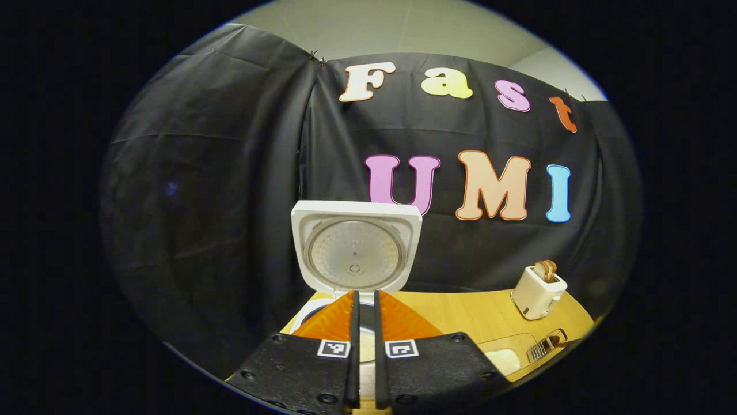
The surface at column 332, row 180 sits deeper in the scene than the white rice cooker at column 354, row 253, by 402 mm.
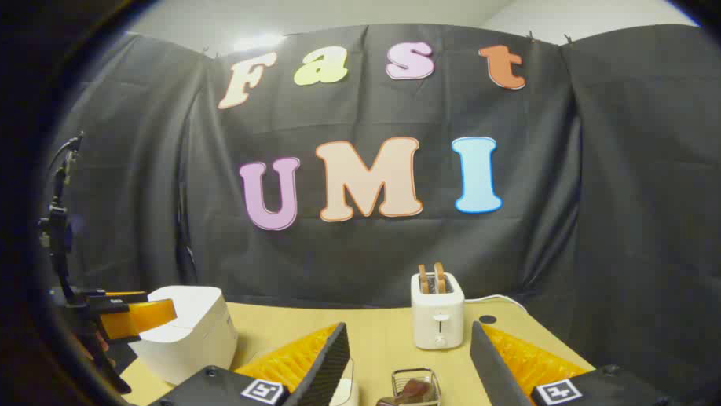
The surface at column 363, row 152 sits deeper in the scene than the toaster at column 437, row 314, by 400 mm.
